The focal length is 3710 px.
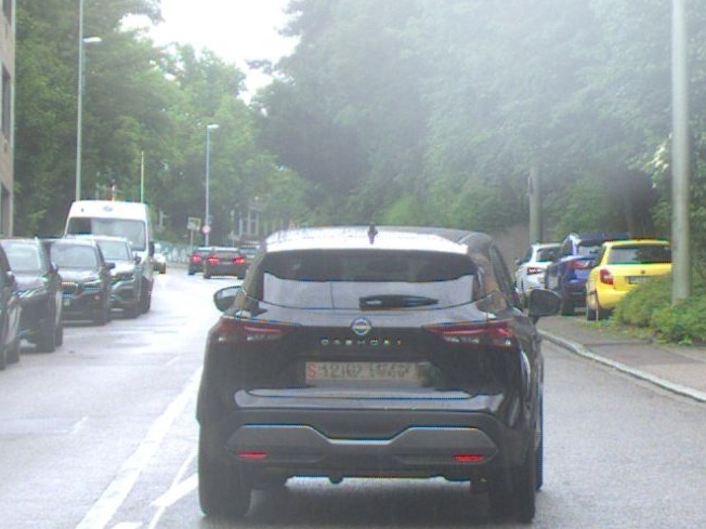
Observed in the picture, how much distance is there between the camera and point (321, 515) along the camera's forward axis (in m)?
20.4

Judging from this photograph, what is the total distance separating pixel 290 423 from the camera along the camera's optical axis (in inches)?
749

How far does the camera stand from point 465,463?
18912 mm

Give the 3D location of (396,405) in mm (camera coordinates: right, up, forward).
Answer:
(225, -716, 19022)

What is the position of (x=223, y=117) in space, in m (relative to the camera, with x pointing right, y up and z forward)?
(-0.66, 0.75, 19.01)

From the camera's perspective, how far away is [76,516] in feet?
66.7

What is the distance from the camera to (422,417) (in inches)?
748

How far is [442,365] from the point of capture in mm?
18988

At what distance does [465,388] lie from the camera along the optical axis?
62.6 feet

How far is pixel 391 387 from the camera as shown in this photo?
62.5 ft

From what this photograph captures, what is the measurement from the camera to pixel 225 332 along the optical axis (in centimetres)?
1902
